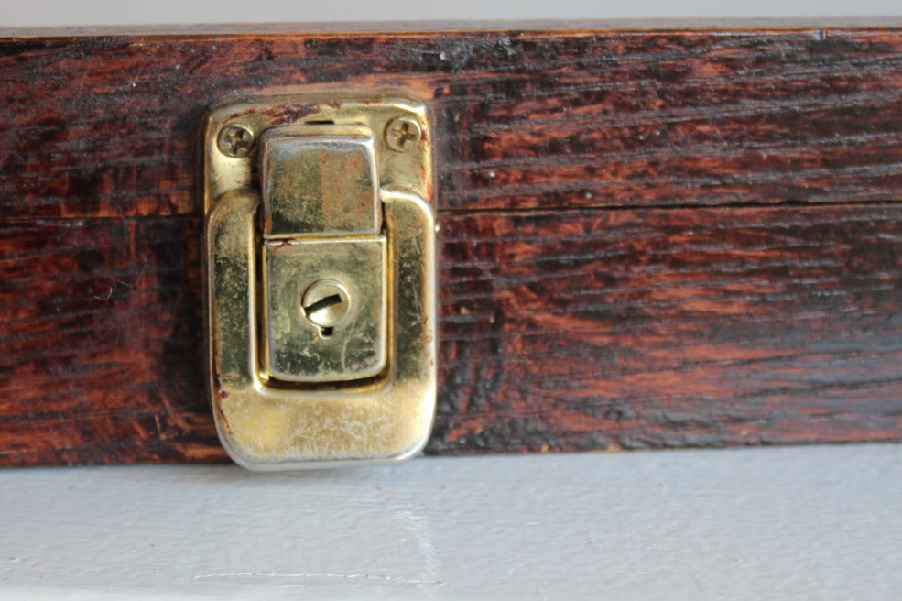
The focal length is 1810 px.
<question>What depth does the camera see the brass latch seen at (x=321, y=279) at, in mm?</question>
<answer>236 millimetres.</answer>
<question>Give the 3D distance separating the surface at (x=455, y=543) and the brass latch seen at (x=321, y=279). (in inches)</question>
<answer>1.5 inches.</answer>
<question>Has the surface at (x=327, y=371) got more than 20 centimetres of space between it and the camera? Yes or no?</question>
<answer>Yes.</answer>
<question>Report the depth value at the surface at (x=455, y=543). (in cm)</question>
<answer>23.3 centimetres.</answer>
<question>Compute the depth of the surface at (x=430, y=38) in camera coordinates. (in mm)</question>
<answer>234 millimetres.</answer>
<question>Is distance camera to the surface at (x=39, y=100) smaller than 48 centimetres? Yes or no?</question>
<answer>Yes.</answer>
